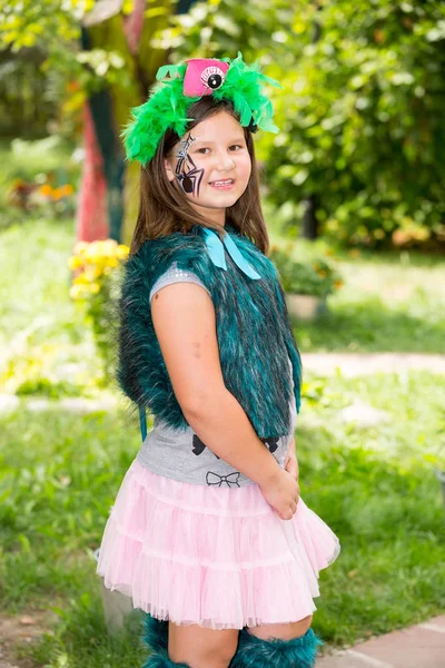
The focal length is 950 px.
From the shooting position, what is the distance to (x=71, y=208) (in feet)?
46.3

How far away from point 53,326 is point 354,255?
6.08 m

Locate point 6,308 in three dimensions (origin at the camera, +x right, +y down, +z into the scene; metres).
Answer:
(-2.00, -0.23, 8.76)

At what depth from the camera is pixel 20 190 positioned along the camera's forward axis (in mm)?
14445

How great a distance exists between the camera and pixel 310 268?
8727 millimetres

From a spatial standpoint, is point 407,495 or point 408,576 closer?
point 408,576

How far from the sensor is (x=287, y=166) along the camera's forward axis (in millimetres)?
12688

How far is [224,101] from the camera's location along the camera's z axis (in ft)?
7.41

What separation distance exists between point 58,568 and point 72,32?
5.09m

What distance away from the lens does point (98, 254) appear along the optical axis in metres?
6.32

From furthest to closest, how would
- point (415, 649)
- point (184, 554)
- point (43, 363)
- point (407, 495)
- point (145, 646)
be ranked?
point (43, 363), point (407, 495), point (415, 649), point (145, 646), point (184, 554)

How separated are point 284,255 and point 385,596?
5.56 m

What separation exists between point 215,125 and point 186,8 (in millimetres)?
5833

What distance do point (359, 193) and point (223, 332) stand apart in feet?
36.2

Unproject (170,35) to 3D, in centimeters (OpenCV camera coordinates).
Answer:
(-39, -226, 717)

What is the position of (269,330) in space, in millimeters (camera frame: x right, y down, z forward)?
(112, -9, 2252)

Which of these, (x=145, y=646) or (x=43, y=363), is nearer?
(x=145, y=646)

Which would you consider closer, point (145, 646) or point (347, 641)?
point (145, 646)

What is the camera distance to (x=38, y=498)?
4.36 meters

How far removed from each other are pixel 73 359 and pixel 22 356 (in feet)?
1.34

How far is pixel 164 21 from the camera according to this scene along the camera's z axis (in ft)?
25.5

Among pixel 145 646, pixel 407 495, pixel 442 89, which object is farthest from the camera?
pixel 442 89

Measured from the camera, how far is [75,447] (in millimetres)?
5094
